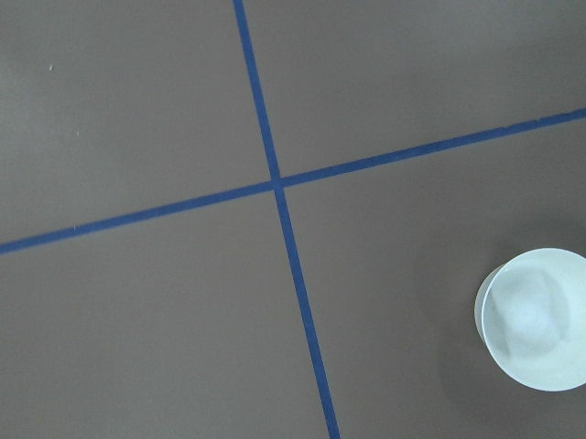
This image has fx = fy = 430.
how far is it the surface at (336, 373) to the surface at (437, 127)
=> Around 0.260 meters.
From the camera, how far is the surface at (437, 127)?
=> Around 0.424 meters.
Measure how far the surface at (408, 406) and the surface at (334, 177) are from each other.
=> Around 0.228 meters.
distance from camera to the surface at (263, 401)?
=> Around 0.402 meters.
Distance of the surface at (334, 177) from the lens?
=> Around 0.421 meters.
